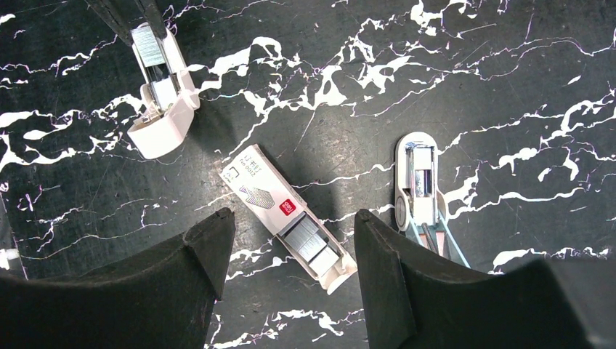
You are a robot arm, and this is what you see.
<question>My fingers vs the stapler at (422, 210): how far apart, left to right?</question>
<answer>Right: 8.2cm.</answer>
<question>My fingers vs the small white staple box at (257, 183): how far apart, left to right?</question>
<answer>Left: 2.4cm.</answer>
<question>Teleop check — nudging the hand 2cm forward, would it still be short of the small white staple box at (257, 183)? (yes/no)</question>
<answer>Yes.</answer>
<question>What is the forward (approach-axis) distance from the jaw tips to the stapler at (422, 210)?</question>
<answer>3.1cm.</answer>
